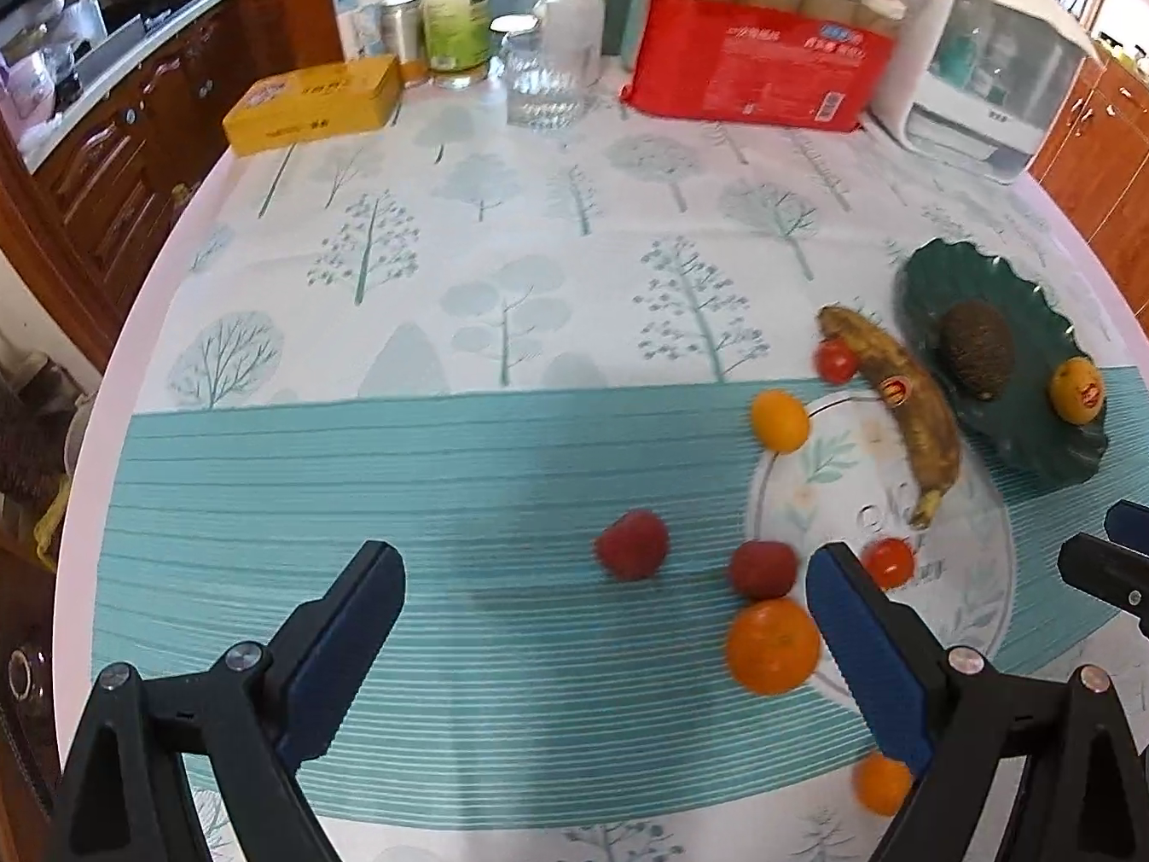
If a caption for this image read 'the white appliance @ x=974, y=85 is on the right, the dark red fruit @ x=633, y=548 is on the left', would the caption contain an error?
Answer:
No.
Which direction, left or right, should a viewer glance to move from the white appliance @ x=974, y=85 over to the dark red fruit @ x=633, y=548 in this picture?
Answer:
Left.
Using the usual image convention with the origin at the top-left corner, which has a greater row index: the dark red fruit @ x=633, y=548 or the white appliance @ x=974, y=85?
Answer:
The dark red fruit.
